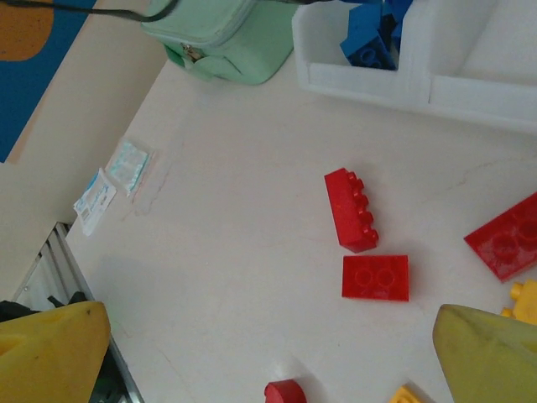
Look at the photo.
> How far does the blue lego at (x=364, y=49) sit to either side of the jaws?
right 81 millimeters
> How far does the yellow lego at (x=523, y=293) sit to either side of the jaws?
right 138 millimeters
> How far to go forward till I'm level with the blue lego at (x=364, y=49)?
244 millimeters
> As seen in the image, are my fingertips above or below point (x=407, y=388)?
above
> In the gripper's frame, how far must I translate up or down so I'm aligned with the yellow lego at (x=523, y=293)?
down 53 millimeters
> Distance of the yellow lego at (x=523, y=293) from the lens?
178 millimeters
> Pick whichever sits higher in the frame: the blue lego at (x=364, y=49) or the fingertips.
the blue lego at (x=364, y=49)
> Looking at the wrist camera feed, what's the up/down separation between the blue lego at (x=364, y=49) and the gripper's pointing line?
up 62 millimeters
